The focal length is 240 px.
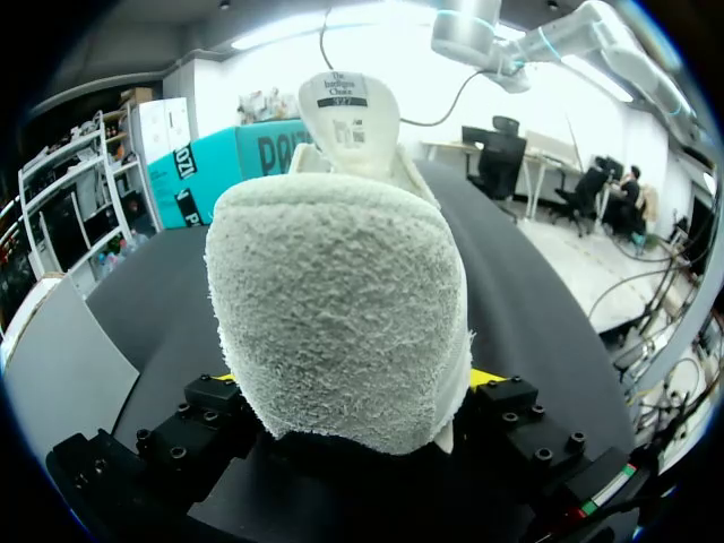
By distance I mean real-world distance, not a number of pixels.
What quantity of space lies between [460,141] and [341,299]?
3.04m

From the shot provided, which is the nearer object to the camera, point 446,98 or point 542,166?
point 542,166

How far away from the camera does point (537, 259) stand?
226mm

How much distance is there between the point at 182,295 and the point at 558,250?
2.58m

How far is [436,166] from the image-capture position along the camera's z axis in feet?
2.31

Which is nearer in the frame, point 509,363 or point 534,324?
point 509,363

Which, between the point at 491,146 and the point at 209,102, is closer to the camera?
the point at 491,146

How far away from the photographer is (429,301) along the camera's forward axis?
0.178ft

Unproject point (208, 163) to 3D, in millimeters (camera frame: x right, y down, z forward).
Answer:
(-248, -184, 290)

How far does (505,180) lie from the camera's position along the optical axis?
181.3cm

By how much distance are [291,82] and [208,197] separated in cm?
322.0

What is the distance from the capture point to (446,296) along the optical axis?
5.6 cm

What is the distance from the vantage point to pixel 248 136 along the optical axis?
0.29 metres

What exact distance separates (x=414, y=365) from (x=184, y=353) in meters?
0.18

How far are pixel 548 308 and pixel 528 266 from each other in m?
0.07

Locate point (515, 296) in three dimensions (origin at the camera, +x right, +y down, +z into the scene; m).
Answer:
(0.132, 0.016, 0.178)

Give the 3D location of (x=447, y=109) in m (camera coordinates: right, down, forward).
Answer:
(1.019, -2.069, 2.254)

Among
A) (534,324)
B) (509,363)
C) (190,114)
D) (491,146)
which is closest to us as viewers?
(509,363)

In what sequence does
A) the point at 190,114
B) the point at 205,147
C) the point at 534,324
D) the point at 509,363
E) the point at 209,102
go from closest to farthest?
the point at 509,363
the point at 534,324
the point at 205,147
the point at 190,114
the point at 209,102

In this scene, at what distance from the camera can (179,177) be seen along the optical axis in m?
0.31

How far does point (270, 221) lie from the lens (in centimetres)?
4.6

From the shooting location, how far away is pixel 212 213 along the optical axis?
0.35 m

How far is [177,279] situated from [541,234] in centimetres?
277.2
